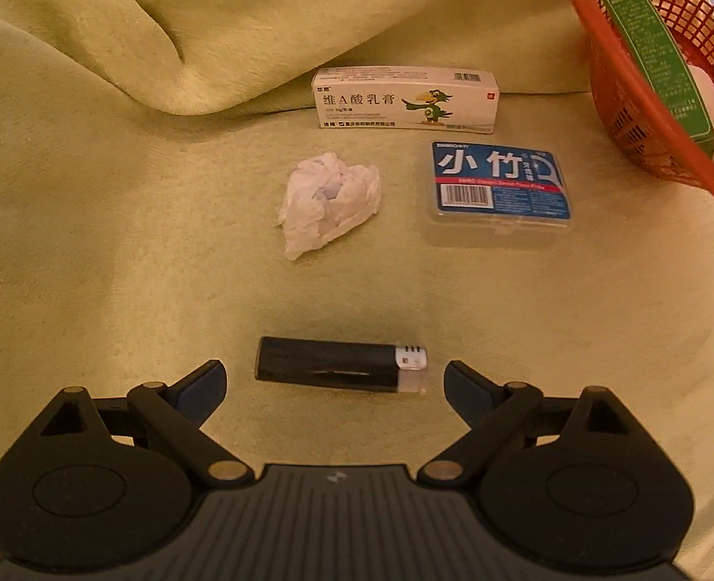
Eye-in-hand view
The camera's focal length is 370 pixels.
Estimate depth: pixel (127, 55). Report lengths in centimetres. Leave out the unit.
16.7
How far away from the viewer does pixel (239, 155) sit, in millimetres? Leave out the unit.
232
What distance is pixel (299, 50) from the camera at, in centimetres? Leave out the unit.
20.3
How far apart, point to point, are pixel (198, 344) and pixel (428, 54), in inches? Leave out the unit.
9.4
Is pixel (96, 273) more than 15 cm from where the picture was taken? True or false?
true
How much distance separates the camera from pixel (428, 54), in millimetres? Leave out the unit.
217
